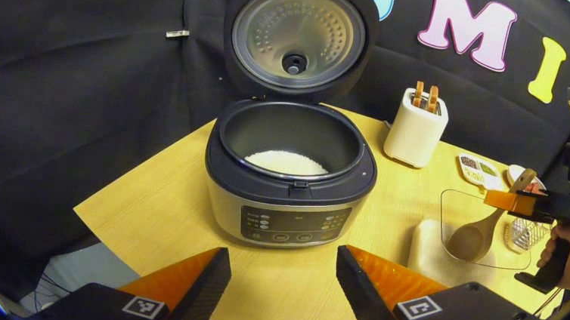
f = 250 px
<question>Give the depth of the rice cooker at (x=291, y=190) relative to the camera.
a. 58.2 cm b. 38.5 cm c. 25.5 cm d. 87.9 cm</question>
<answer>c</answer>
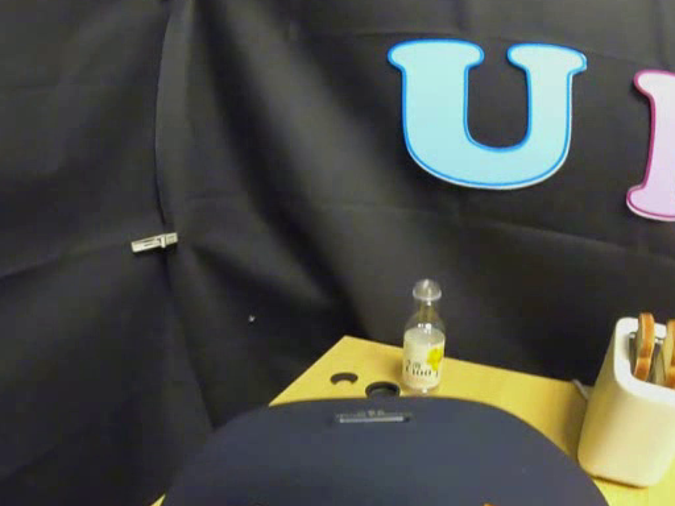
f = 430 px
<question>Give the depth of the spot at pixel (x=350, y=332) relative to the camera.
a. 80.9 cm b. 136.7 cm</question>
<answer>a</answer>
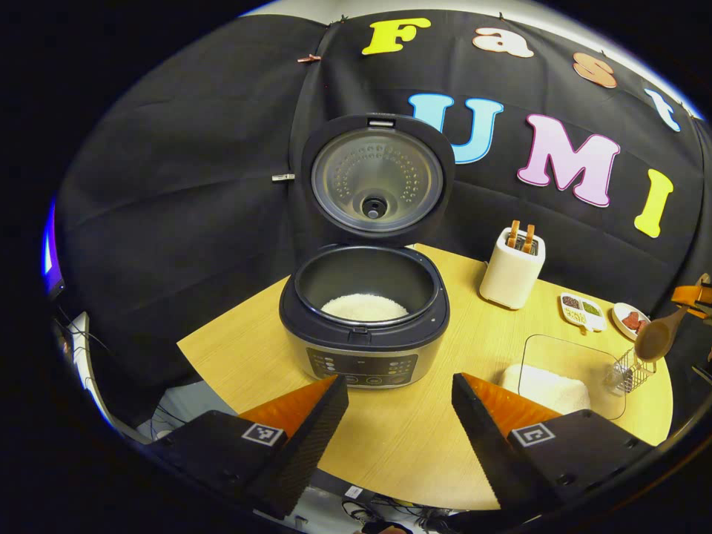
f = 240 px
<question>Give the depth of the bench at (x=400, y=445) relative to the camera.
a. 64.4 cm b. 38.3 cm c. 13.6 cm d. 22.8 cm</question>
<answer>d</answer>
